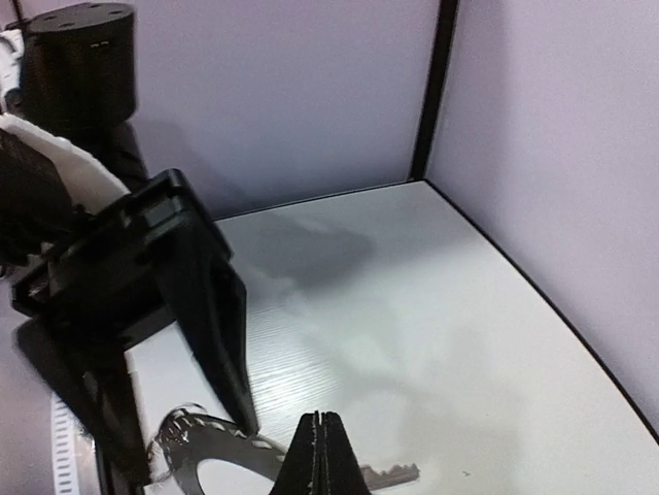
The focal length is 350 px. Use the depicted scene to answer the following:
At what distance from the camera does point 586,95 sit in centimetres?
41.3

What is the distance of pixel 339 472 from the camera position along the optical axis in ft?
0.21

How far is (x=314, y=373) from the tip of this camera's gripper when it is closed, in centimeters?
37.6

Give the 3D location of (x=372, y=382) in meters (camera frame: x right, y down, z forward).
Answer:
(0.069, 0.177, 0.446)

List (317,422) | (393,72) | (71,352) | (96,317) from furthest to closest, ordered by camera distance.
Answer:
(393,72) → (96,317) → (71,352) → (317,422)

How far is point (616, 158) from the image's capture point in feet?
1.30

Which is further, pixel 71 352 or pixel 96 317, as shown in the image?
pixel 96 317

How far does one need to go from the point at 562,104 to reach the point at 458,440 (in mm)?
543

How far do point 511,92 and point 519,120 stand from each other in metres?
0.06

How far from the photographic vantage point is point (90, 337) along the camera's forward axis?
13.8cm

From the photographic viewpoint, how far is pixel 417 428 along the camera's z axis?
0.40m

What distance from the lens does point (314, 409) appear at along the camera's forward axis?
0.41m

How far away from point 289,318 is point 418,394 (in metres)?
0.22

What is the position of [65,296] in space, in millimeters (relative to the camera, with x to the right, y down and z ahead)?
(-100, 19, 113)

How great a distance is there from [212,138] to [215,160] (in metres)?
0.05

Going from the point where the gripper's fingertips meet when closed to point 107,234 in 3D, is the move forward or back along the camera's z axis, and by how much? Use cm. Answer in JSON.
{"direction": "forward", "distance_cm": 2.4}

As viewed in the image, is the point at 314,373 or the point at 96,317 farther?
the point at 314,373

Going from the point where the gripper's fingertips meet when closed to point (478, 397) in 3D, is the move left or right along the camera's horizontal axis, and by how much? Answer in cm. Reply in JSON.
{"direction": "right", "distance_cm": 21.8}

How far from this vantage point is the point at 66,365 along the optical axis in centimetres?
10.9

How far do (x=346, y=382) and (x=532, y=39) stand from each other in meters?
0.64

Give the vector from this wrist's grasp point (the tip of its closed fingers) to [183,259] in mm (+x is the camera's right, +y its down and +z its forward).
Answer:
(-47, -48, 21)

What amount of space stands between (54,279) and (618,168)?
0.65m

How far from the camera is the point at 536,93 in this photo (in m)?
0.50

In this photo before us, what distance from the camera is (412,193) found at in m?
0.80

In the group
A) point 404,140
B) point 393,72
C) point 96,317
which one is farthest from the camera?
point 404,140

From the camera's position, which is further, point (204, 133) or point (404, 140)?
point (404, 140)

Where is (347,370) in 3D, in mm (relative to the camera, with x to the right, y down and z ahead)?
(37, 164, 457)
